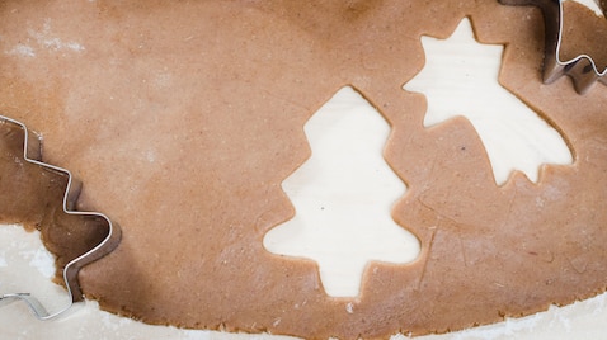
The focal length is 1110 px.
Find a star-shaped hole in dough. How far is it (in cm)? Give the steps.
Position in the image: (485, 104)
Opposite edges: (422, 37), (551, 164)
Size in pixels = √((551 − 422)² + (164 − 37)²) = 181 px
Physical size ≈ 7.0 cm
Depth = focal length × physical size ÷ size in pixels = 1110 × 7.0 ÷ 181 = 42.9 cm
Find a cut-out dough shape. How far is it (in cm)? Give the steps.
Position in the image: (343, 198)
Opposite edges: (340, 294), (348, 86)
Size in pixels = √((348 − 340)² + (294 − 86)²) = 208 px
Physical size ≈ 7.9 cm
Depth = focal length × physical size ÷ size in pixels = 1110 × 7.9 ÷ 208 = 42.2 cm
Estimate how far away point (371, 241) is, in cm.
41.9
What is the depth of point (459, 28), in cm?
43.1
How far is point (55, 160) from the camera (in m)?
0.418
